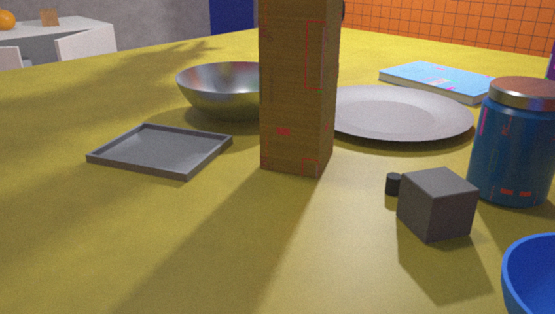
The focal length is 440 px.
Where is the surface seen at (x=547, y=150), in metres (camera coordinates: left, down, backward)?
(-0.251, -0.006, -0.408)

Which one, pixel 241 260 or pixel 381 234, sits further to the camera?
pixel 381 234

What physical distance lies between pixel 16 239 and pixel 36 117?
0.334 metres

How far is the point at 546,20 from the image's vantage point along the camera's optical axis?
40.10 inches

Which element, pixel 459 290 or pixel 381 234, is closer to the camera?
pixel 459 290

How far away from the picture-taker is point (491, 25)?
1.102 meters

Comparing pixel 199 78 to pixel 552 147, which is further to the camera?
pixel 199 78

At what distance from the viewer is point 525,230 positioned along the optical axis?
40.9cm

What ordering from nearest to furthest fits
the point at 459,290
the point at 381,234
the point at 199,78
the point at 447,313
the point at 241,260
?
the point at 447,313
the point at 459,290
the point at 241,260
the point at 381,234
the point at 199,78

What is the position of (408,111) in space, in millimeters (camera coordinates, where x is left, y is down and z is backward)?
(-206, -71, -689)

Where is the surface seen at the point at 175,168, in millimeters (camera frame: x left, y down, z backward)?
(119, 13, -512)

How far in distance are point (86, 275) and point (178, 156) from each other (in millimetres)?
216

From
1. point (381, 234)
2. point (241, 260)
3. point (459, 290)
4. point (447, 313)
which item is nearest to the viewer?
point (447, 313)

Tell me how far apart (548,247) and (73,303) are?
1.142 feet

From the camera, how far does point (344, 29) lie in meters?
1.373

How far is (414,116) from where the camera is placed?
670 millimetres

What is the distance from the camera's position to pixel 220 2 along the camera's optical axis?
102.32 inches

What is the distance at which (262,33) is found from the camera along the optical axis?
448 millimetres

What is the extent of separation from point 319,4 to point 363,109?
303 millimetres

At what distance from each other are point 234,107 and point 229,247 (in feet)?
0.865

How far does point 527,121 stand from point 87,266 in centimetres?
40.4

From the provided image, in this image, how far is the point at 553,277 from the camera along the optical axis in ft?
1.045

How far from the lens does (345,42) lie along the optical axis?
47.14 inches
